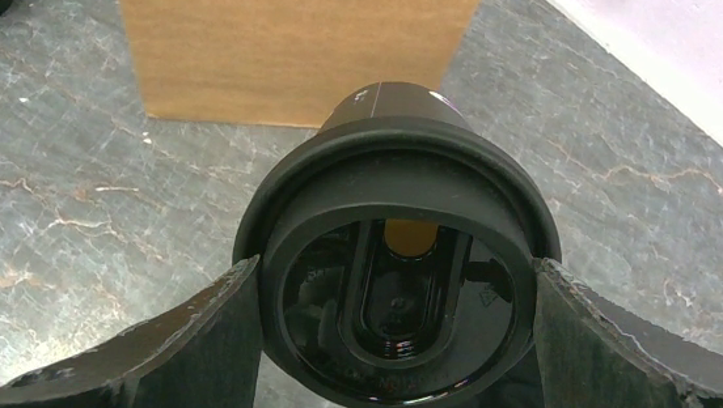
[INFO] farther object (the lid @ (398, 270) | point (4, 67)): point (4, 67)
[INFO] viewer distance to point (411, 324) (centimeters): 15
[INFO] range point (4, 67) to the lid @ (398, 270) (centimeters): 53
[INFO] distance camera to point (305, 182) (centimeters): 14
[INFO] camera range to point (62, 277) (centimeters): 47
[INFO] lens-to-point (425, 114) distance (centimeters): 16
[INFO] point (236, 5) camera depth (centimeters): 41
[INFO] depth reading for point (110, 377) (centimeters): 8
